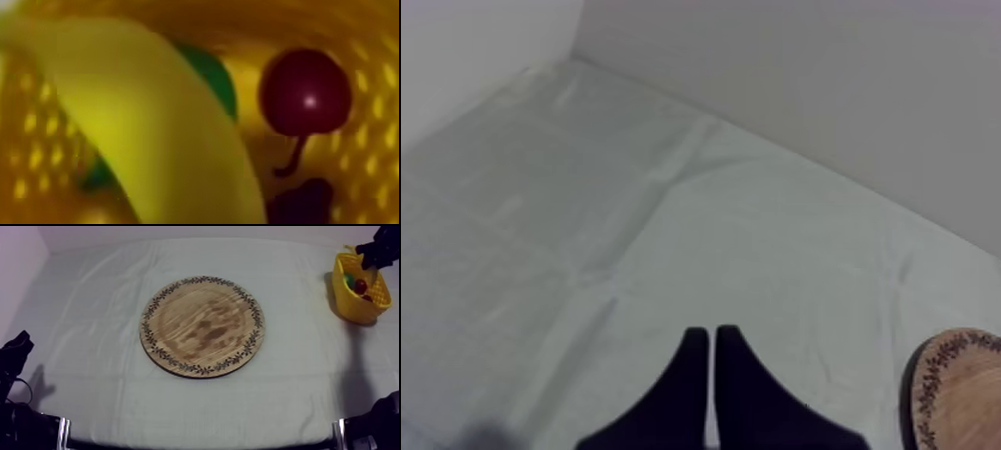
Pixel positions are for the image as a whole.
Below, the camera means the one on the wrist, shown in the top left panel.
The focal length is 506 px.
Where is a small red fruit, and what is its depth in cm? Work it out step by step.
Location: (306, 91)
Opposite edges: (265, 118), (352, 100)
Size in the image = sqrt((352 - 265)^2 + (118 - 100)^2) = 89 px
Physical size: about 4.3 cm
Depth = focal length * physical size / size in the image = 506 * 4.3 / 89 = 24.4 cm
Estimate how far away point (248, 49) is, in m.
0.25
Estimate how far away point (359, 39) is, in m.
0.22
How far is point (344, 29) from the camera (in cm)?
22.3
